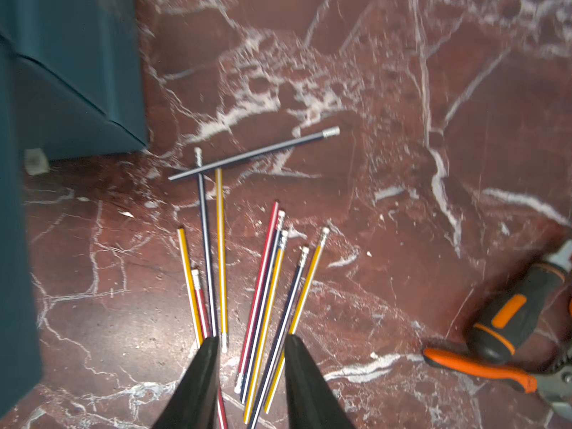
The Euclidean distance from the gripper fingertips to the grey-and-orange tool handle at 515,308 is 29.7 cm.
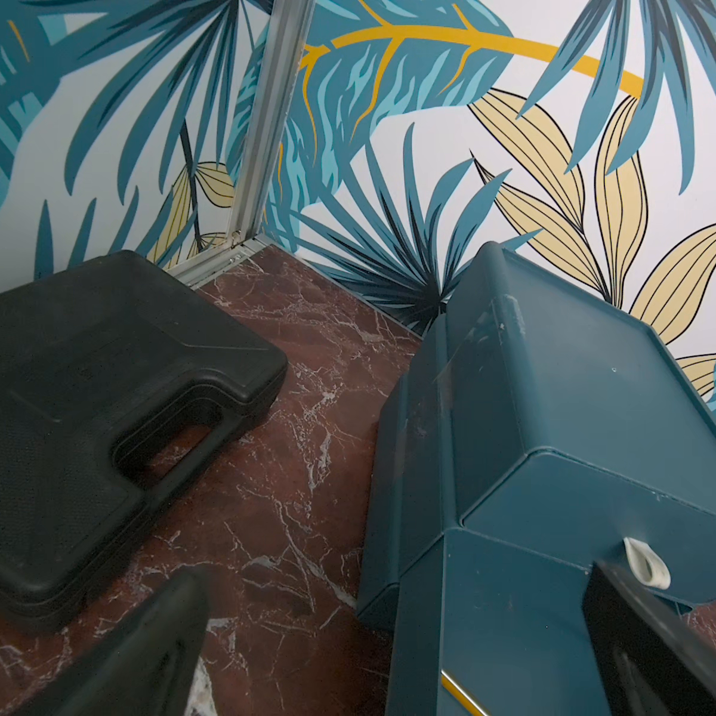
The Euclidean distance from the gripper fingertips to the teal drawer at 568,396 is 15.8 cm.
